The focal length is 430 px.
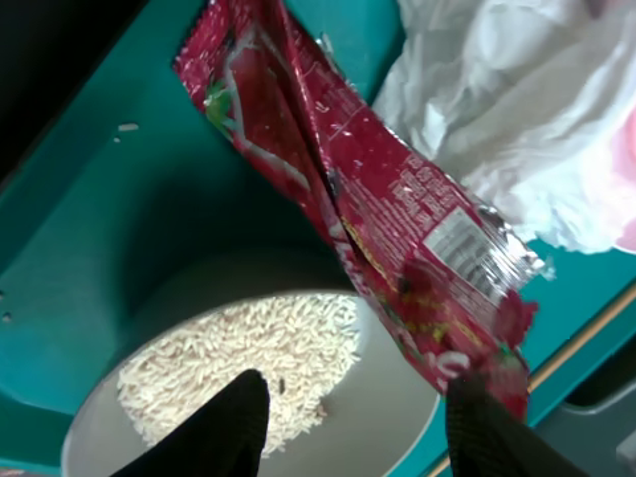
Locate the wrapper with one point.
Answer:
(358, 172)

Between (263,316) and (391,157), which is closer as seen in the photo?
(391,157)

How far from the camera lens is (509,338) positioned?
11.4cm

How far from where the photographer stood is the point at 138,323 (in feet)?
0.460

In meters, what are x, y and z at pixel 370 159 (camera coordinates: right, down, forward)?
(0.015, -0.022, 0.120)

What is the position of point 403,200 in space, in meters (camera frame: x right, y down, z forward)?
(0.024, -0.011, 0.121)

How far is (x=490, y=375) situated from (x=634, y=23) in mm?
101

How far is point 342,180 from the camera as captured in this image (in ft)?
0.374

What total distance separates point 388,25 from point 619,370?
10.06 inches

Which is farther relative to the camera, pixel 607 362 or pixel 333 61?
pixel 607 362

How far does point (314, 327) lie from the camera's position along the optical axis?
0.178m

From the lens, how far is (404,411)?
6.73 inches

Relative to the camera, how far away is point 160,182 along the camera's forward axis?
0.139 metres

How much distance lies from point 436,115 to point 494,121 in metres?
0.018

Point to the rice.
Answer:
(245, 365)

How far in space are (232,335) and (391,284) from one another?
0.072 m

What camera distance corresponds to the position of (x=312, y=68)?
0.382 feet

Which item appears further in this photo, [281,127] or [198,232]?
[198,232]

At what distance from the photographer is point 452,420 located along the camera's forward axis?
8.8 centimetres
